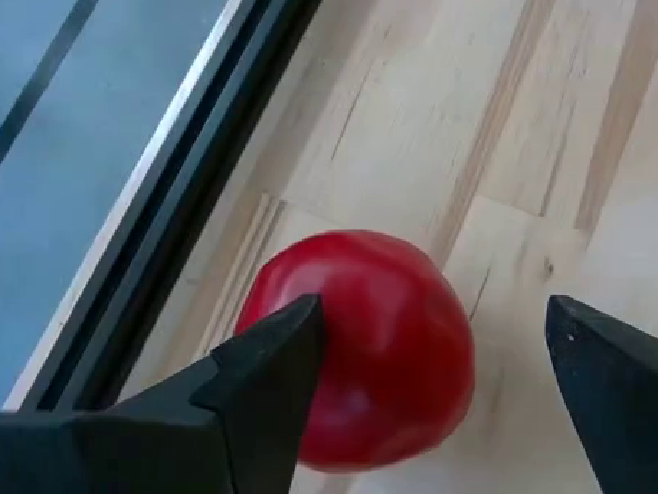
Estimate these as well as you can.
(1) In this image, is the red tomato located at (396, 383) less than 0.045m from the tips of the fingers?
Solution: Yes
